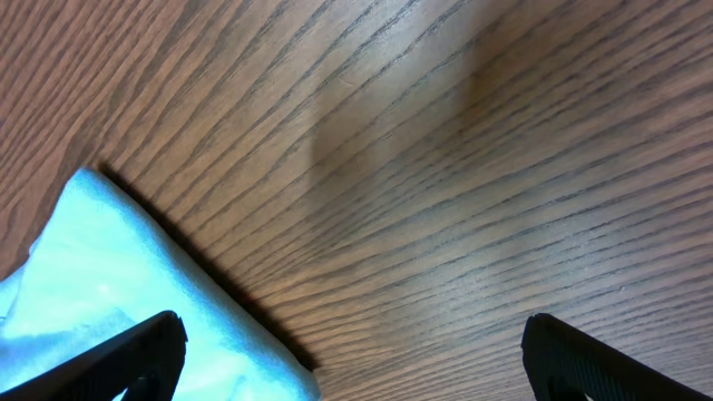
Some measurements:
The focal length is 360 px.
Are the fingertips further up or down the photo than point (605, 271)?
Down.
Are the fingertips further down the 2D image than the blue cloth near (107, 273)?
Yes.
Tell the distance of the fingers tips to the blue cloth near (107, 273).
About 18.0 cm.
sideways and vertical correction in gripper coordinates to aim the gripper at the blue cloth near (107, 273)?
Left 14.2 cm, down 5.3 cm.
